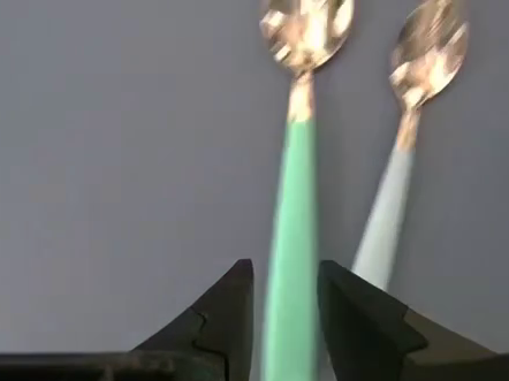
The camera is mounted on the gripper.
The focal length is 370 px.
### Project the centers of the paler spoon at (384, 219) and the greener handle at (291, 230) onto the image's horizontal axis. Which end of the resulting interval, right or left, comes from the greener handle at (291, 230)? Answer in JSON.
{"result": "left"}

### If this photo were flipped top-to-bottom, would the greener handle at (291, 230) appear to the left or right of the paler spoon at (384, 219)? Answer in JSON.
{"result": "left"}

